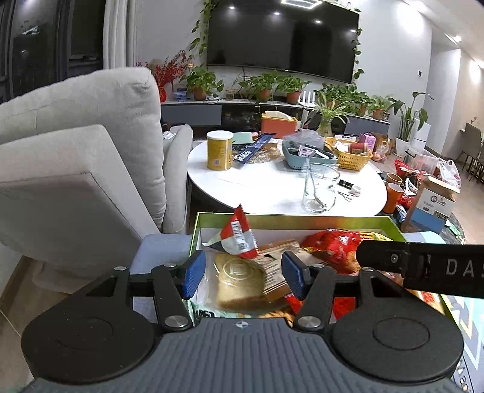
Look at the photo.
Operator: Suppose a robot must pull the wicker basket at pixel (348, 161), not push it, so it ends up further off-centre in the image. Which side of the wicker basket at pixel (348, 161) should the gripper hold, left or right?
(1) right
(2) left
Robot: 1
Operator: Someone sharing the camera's viewpoint is told to glance toward the wicker basket at pixel (348, 161). With 12 o'clock straight ahead, should they glance nearer 9 o'clock or 3 o'clock?
(1) 3 o'clock
(2) 9 o'clock
Robot: 1
